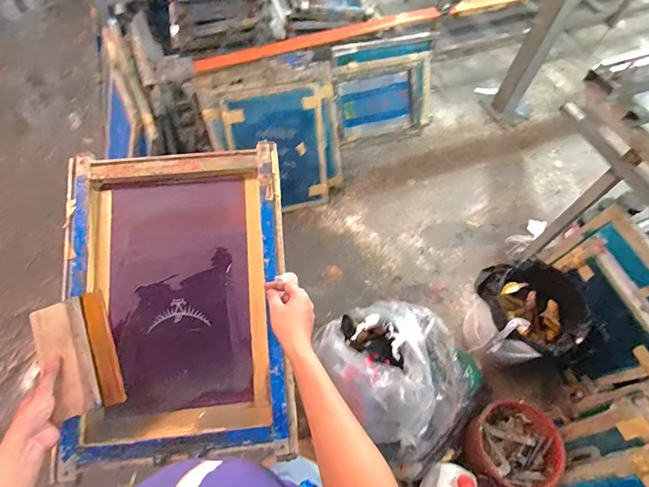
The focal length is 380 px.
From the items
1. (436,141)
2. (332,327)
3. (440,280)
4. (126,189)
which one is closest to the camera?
(126,189)

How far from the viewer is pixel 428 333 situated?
4.434 ft

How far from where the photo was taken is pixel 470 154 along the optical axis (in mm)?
1970

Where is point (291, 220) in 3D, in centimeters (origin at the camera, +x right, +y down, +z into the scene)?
(-14.6, -10.1, 170.1)

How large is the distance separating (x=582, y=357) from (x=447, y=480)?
2.003 ft

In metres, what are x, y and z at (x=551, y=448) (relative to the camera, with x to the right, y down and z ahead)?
(0.688, 0.623, 1.157)

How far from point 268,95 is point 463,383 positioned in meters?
1.253

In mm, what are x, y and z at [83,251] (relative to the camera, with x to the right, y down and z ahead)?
(-427, 15, 675)

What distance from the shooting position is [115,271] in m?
0.697

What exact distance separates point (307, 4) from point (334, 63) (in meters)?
0.322

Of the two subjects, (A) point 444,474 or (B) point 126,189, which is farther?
(A) point 444,474

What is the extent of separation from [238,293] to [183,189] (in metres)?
0.232

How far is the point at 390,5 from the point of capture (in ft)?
8.022

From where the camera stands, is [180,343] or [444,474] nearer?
[180,343]

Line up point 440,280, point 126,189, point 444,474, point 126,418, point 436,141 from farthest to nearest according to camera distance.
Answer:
point 436,141 → point 440,280 → point 444,474 → point 126,189 → point 126,418

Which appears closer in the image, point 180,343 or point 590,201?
point 180,343

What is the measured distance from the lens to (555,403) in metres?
1.323

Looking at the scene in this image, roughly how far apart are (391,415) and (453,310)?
623 millimetres

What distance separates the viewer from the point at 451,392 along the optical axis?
126.7cm

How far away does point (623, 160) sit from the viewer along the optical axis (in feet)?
3.581

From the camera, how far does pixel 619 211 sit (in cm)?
116.9

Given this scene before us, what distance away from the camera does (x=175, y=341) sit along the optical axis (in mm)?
685

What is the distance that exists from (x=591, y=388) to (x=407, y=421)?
63.8 centimetres
